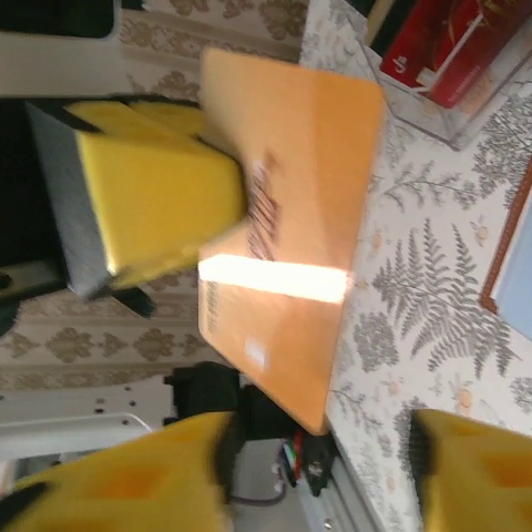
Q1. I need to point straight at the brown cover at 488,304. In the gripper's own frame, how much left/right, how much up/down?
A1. 9.4 centimeters right, 4.9 centimeters down

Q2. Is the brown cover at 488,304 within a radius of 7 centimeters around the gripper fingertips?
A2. nope

